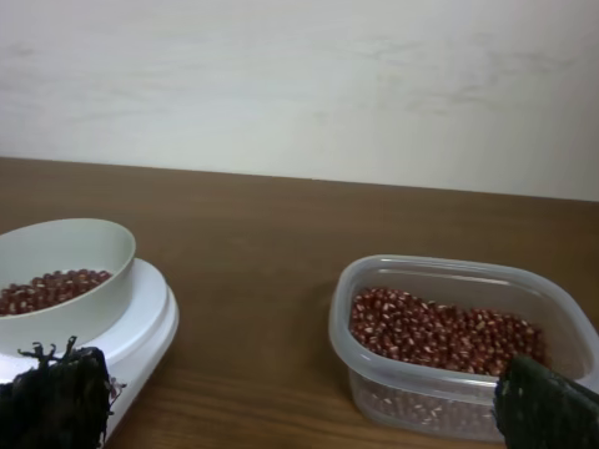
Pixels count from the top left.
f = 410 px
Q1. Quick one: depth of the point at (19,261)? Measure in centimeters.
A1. 32.0cm

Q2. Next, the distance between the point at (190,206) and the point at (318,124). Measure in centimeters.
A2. 21.7cm

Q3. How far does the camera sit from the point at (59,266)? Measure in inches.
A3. 13.3in

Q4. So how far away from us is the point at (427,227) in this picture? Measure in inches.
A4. 19.8in

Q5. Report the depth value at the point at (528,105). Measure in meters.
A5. 0.526m

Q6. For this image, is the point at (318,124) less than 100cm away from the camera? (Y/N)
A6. Y

